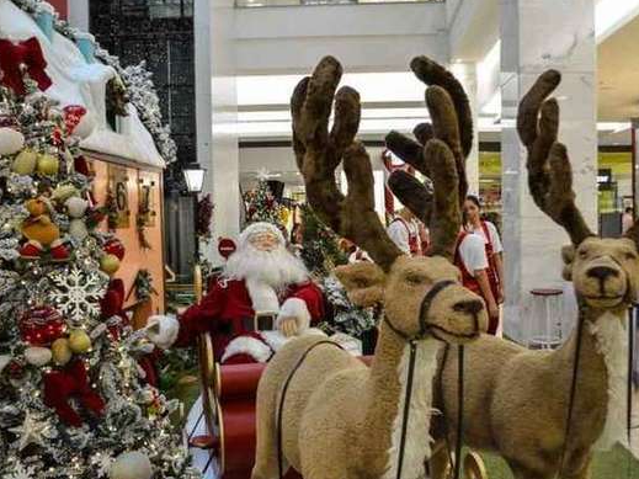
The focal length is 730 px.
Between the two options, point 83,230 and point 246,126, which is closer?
point 83,230

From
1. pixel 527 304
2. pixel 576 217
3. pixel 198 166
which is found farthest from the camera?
pixel 198 166

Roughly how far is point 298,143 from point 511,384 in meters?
1.17

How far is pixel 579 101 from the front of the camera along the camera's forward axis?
24.2 ft

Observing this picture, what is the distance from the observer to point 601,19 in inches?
378

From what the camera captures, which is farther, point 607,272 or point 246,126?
point 246,126

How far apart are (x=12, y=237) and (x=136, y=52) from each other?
8.71 m

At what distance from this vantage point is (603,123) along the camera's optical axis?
1863 centimetres

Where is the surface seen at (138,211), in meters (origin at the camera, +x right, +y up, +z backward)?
(-2.03, 0.32, -8.15)

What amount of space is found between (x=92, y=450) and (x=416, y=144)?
1782 mm

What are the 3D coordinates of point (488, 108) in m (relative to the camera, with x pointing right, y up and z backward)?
(3.83, 2.96, -16.69)

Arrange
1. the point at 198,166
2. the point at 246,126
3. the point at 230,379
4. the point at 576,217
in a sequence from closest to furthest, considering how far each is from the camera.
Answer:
the point at 576,217 < the point at 230,379 < the point at 198,166 < the point at 246,126

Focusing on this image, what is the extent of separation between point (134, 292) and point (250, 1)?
29.6 ft

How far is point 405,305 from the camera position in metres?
2.01

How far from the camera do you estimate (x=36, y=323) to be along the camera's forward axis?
9.15 ft

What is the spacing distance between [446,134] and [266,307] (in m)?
2.38

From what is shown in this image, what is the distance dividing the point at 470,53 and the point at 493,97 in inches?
83.6

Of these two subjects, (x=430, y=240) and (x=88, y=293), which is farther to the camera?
(x=88, y=293)

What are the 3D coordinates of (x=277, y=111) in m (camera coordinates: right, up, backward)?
(-1.05, 3.19, -18.21)

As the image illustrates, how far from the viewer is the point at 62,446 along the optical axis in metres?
2.87

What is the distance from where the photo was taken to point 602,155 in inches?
951

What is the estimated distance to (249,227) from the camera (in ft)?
15.6

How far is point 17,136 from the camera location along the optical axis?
113 inches
